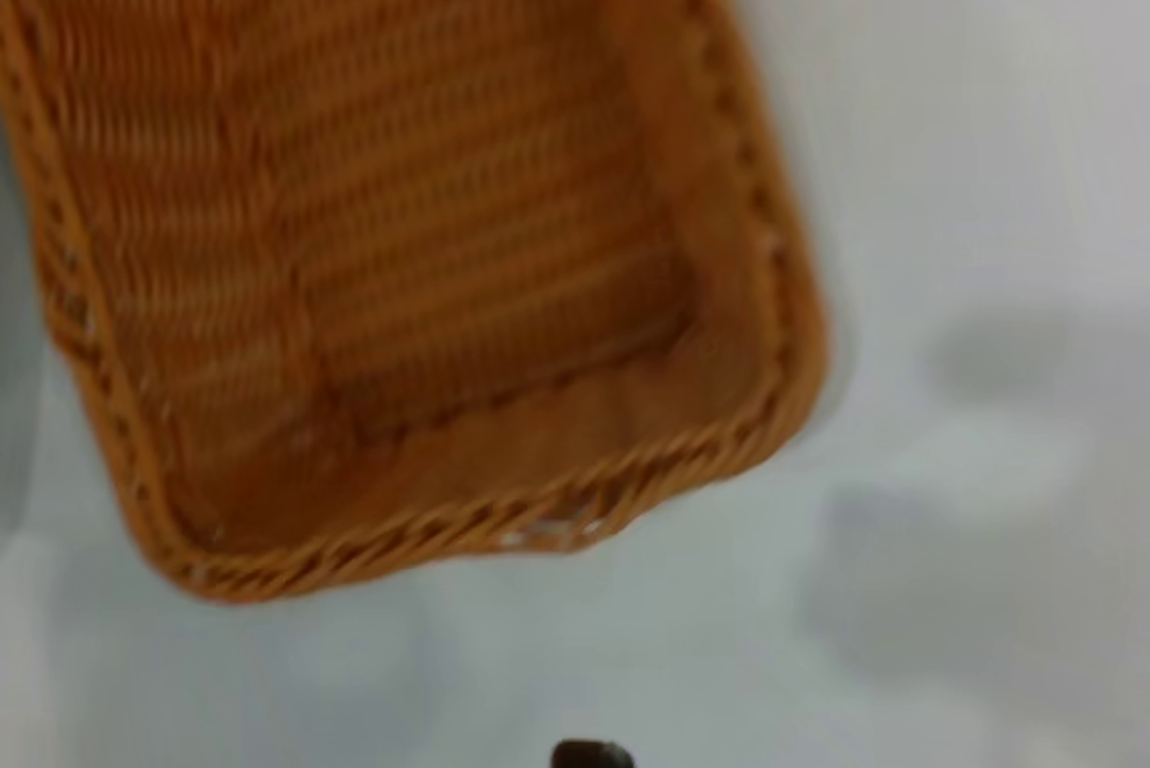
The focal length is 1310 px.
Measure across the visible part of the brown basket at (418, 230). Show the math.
True size ≈ 20.2 cm
Edges: (42, 284), (780, 165)
Size in pixels = √((780 − 42)² + (284 − 165)²) = 748 px
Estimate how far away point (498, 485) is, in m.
0.351
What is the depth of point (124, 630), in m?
0.486
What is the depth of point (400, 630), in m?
0.451
